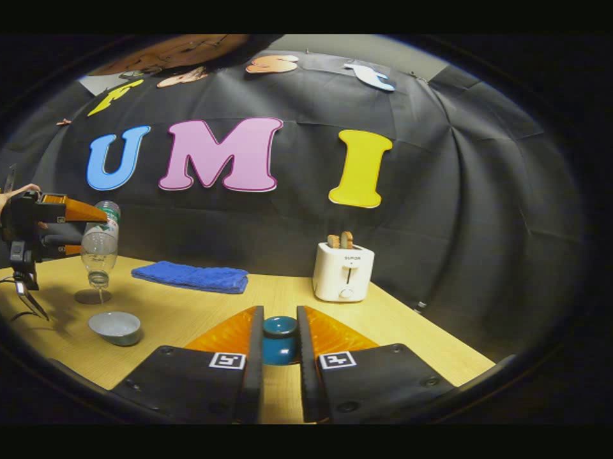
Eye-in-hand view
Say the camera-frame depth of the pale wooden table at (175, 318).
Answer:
30 cm
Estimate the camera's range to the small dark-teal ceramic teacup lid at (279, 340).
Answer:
11 cm
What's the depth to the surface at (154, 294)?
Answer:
37 cm
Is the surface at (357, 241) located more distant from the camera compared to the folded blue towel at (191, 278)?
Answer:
yes
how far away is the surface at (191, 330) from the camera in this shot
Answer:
27 cm
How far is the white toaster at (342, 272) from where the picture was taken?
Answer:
46 cm
